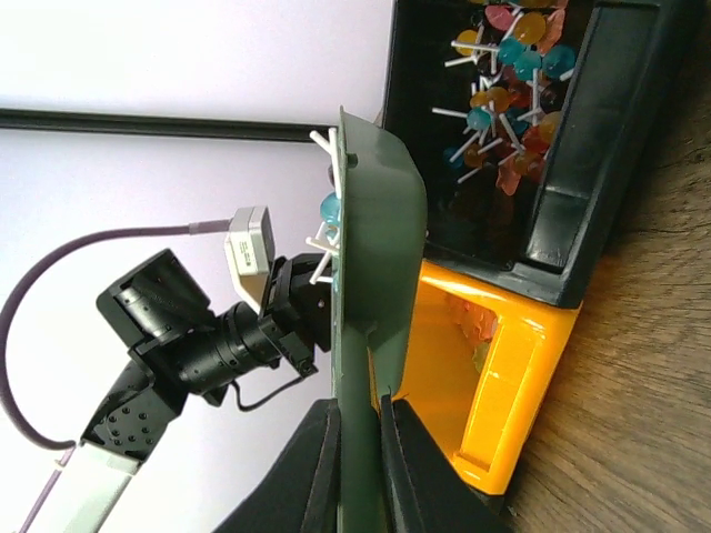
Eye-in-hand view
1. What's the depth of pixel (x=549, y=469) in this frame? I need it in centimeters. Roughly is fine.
23 cm
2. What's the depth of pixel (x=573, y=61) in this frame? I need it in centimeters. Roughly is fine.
21 cm
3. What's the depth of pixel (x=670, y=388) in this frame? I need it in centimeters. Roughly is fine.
16 cm
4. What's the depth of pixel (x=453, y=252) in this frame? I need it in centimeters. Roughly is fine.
20 cm
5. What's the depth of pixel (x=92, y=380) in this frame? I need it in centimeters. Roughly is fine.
78 cm
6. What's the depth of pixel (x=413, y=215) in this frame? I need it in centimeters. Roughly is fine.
11 cm
